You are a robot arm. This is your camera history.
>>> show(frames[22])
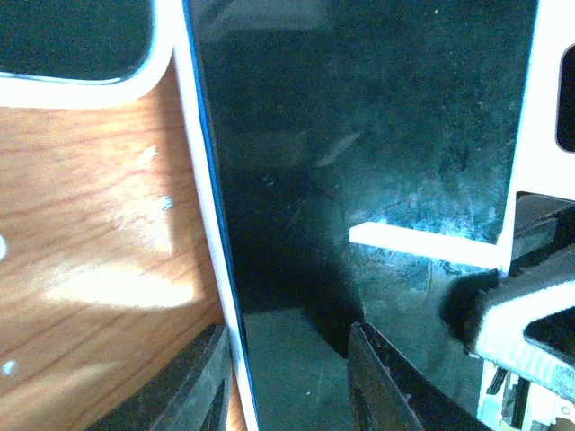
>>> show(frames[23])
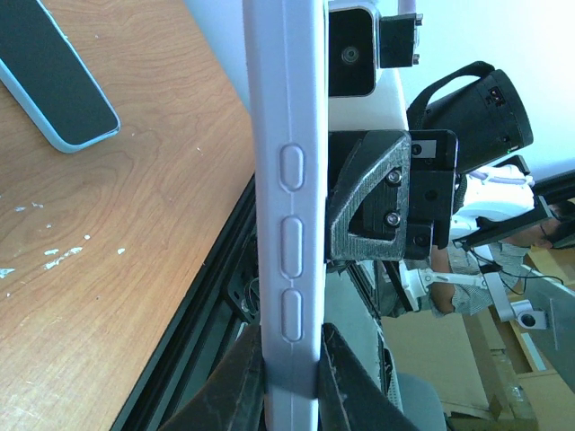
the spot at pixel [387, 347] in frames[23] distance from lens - 113.6cm
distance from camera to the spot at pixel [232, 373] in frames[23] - 6.5cm
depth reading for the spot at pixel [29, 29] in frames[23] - 28.1cm
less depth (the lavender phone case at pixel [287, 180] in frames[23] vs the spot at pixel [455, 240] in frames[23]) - The lavender phone case at pixel [287, 180] in frames[23]
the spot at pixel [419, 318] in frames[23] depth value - 343.7cm
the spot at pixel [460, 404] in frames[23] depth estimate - 287.6cm
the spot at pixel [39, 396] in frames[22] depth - 6.5cm
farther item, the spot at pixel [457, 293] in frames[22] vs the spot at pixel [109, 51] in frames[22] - The spot at pixel [457, 293] in frames[22]
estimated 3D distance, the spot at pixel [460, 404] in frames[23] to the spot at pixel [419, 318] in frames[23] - 80.1cm
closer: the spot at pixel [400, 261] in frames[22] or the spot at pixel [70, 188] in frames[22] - The spot at pixel [70, 188] in frames[22]
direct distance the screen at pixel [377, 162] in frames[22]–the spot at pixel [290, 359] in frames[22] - 6.0cm
